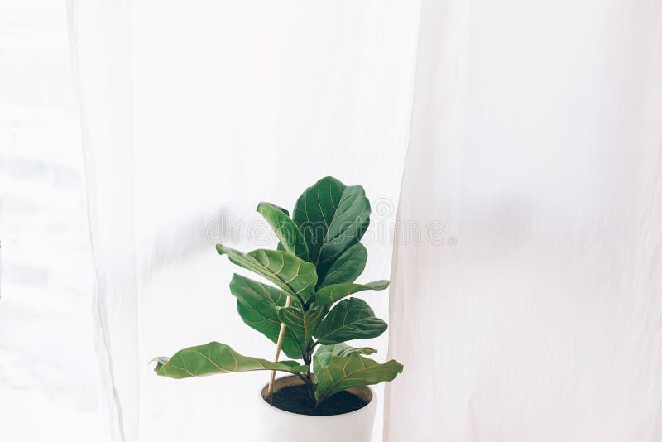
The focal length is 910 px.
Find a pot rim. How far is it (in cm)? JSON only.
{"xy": [313, 415], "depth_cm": 139.6}
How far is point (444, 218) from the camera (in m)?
1.640
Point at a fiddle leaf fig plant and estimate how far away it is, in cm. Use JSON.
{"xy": [314, 298], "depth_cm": 143.2}
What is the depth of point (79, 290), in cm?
152.0
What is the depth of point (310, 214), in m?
1.470
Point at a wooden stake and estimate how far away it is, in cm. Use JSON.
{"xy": [277, 353], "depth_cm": 146.4}
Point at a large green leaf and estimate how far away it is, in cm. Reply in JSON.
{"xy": [217, 362], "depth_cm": 133.7}
